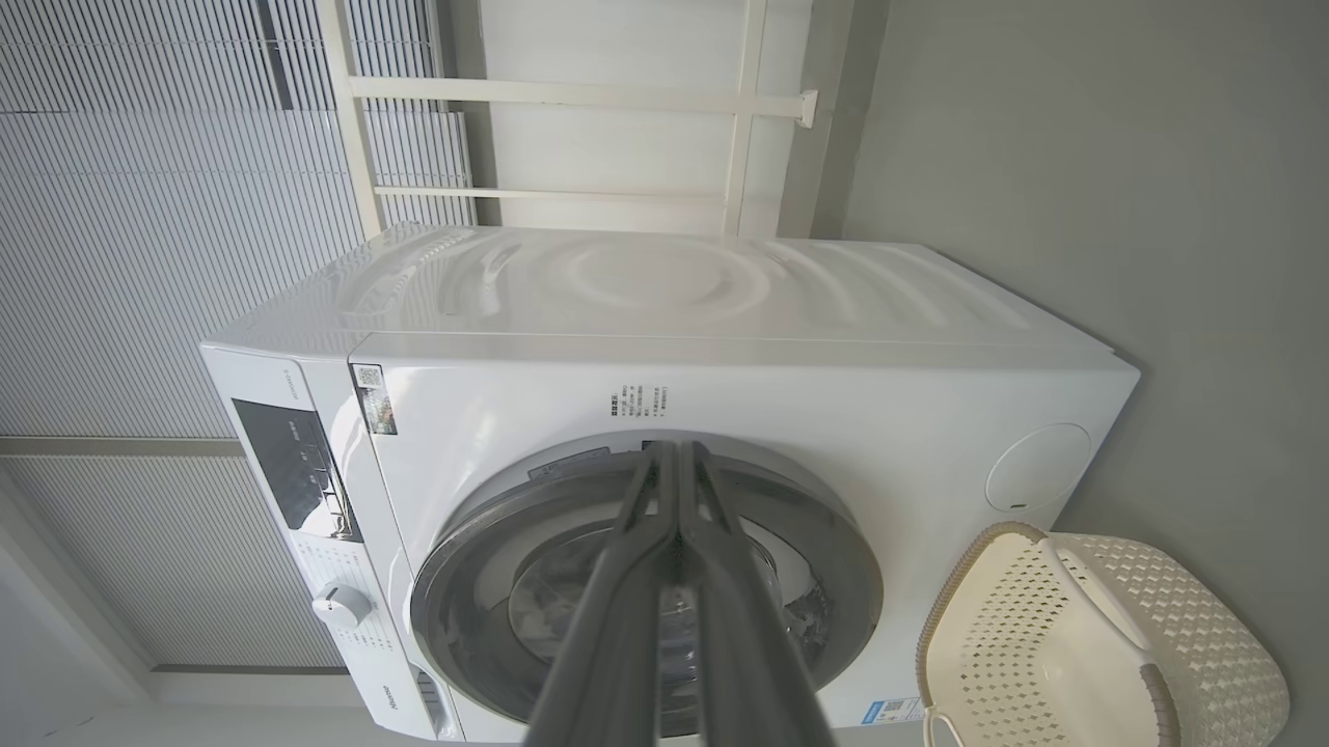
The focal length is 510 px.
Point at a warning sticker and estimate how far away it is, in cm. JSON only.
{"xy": [639, 400], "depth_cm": 40.5}
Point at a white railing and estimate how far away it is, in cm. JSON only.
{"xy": [744, 105], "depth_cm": 95.9}
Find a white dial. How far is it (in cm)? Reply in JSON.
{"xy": [338, 605], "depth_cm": 51.8}
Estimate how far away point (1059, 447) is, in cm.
44.5
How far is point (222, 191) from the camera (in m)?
1.05
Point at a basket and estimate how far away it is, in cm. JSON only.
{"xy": [1086, 652], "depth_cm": 49.9}
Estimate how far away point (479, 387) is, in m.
0.39
